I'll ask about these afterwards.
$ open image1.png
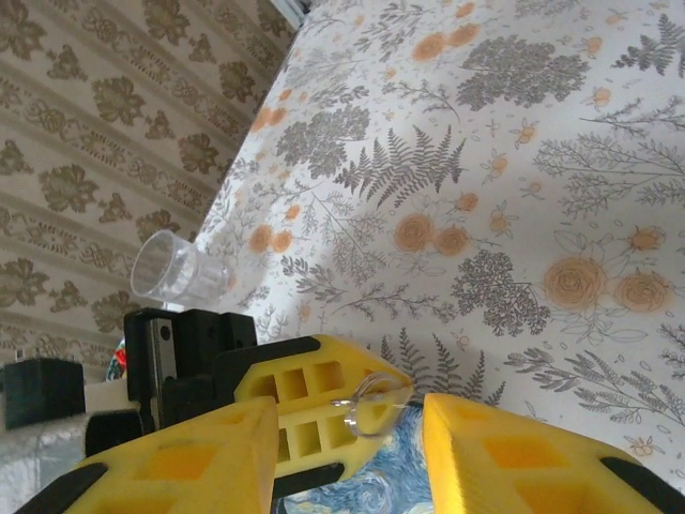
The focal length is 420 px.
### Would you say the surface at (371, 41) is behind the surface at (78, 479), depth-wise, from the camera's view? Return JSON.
{"answer": true}

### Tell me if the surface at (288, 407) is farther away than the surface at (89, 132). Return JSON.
{"answer": false}

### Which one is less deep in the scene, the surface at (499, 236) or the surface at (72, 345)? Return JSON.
{"answer": "surface at (499, 236)"}

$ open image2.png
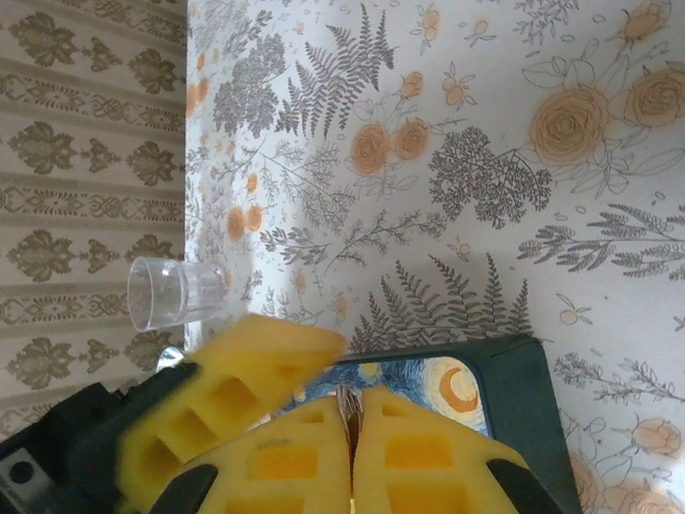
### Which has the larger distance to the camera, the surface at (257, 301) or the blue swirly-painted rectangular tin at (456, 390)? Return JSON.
{"answer": "surface at (257, 301)"}

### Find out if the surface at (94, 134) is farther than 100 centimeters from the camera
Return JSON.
{"answer": false}

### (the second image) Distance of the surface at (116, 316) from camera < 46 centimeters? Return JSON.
{"answer": false}

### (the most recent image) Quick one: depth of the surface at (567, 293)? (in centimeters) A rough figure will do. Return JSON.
{"answer_cm": 23}

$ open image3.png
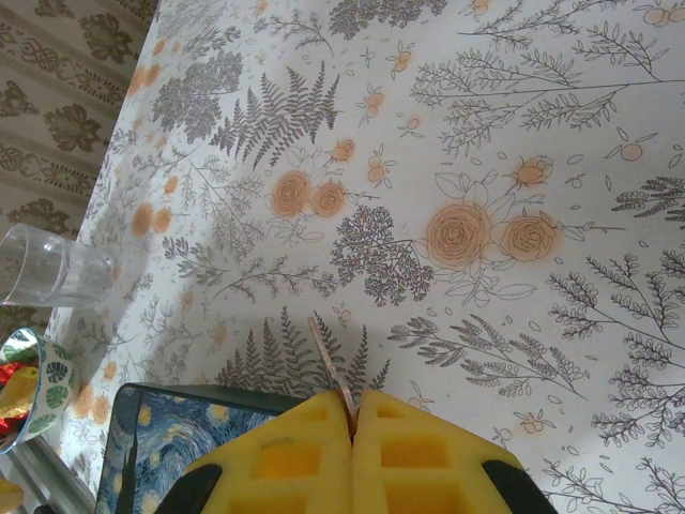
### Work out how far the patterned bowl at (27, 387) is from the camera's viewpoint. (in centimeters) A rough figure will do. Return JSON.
{"answer_cm": 44}

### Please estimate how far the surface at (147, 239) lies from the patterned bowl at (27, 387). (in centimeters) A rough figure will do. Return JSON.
{"answer_cm": 20}

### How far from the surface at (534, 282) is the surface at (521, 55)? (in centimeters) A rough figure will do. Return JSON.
{"answer_cm": 14}

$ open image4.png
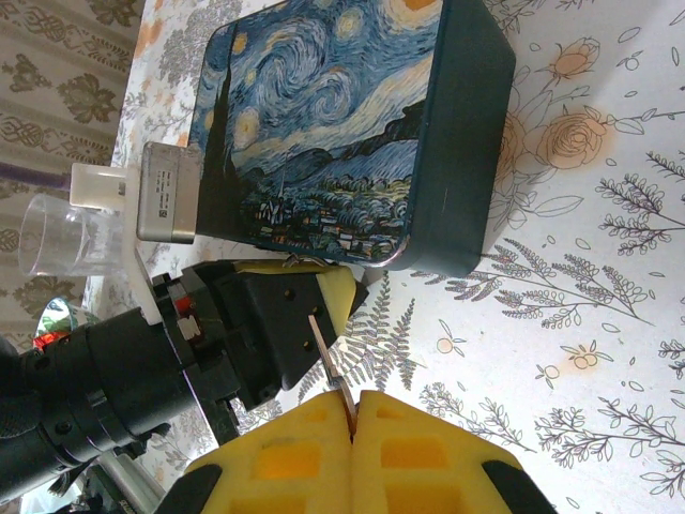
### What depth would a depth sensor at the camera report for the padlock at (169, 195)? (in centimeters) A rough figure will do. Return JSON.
{"answer_cm": 18}

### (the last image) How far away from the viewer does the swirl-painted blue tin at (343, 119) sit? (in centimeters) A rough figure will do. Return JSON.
{"answer_cm": 18}

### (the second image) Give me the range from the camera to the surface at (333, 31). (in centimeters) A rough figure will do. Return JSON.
{"answer_cm": 36}

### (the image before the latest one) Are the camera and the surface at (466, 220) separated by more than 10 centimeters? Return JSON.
{"answer": true}

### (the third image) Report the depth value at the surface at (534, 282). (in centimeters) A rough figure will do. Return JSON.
{"answer_cm": 22}

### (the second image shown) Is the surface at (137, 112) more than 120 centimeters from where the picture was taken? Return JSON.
{"answer": false}

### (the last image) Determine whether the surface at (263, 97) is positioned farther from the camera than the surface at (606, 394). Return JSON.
{"answer": true}

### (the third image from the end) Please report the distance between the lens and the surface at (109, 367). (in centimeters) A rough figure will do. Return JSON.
{"answer_cm": 60}

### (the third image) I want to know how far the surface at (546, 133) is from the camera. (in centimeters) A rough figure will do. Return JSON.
{"answer_cm": 24}

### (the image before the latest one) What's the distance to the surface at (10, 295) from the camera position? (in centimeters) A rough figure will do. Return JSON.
{"answer_cm": 39}

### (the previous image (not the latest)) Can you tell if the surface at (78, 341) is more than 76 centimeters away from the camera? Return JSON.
{"answer": false}

